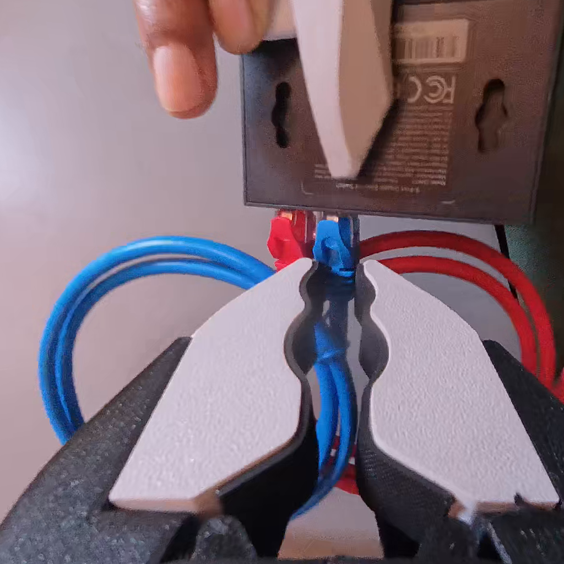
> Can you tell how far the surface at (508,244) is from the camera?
Depth: 22.4 cm.
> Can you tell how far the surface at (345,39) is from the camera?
Depth: 9.5 cm.
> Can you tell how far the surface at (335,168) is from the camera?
Depth: 11.3 cm.
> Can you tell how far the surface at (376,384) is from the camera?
Depth: 8.0 cm.
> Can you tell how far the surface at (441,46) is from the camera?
Depth: 10.4 cm.
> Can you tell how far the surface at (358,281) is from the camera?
Depth: 11.6 cm.
